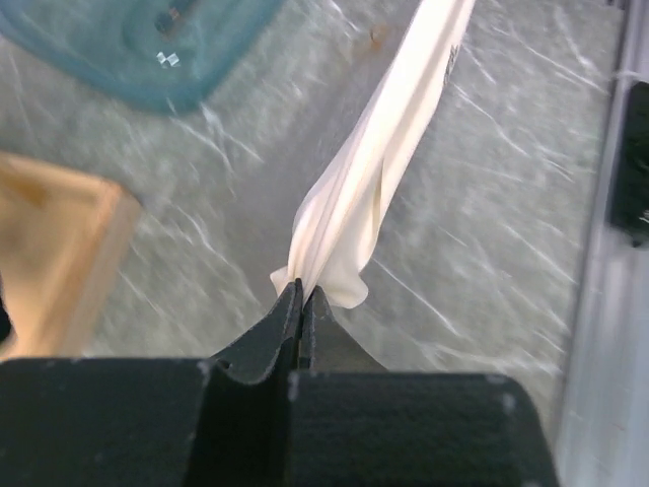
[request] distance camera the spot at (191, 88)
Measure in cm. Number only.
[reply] 45.3
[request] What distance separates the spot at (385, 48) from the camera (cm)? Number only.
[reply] 48.9
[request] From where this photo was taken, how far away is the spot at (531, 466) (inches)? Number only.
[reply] 1.1
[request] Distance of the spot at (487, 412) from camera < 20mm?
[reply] no
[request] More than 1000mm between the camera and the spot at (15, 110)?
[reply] no
